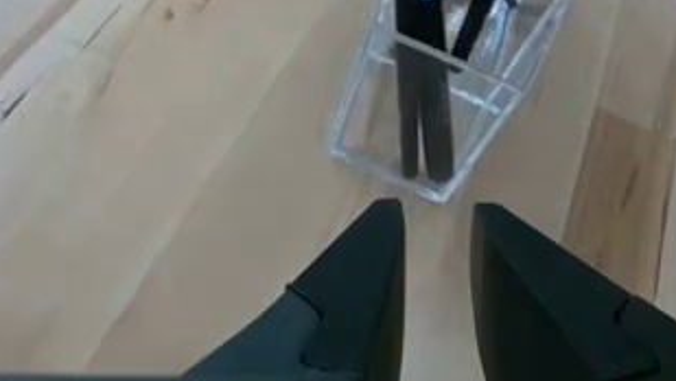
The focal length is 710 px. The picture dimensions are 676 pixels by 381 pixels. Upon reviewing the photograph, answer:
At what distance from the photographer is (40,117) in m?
0.267

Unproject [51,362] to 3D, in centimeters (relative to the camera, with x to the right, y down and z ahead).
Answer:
(-8.7, 5.2, 22.8)

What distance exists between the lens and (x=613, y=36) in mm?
354

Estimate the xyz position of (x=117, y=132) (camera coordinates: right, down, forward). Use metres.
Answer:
(-0.082, -0.022, 0.270)

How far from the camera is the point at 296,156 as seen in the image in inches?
11.08

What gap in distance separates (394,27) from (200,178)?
0.091 meters

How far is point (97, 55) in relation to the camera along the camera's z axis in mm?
285

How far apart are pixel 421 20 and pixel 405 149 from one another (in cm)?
5.4

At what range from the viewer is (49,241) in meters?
0.246

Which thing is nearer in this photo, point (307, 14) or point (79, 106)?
point (79, 106)

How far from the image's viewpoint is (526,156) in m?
0.305

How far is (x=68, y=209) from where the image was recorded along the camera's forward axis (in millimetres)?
252

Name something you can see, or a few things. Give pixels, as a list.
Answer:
- clear holder (445, 93)

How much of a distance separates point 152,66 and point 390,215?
21.3 cm

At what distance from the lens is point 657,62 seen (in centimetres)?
35.1

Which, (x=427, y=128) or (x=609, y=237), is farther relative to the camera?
(x=609, y=237)

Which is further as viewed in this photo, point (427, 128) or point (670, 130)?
point (670, 130)

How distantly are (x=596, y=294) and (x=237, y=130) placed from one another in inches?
8.64
